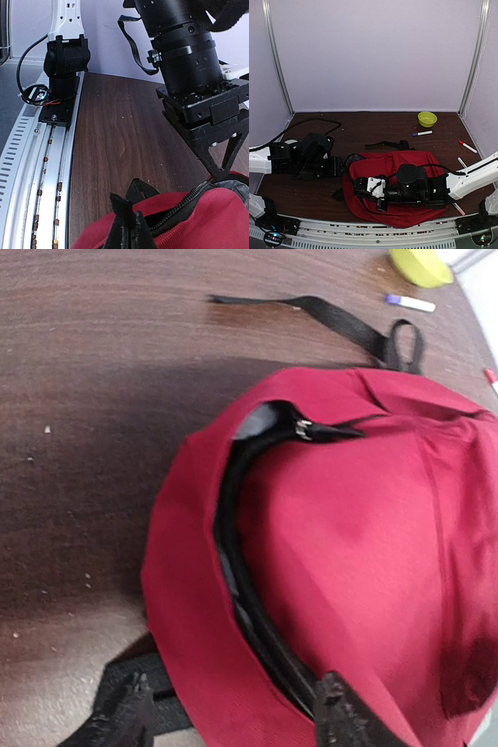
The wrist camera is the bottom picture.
Input: How big is the gap between the gripper tips and the student bag at (388, 541)? (Unit: millimetres) Tell me briefly.
Output: 112 mm in a straight line.
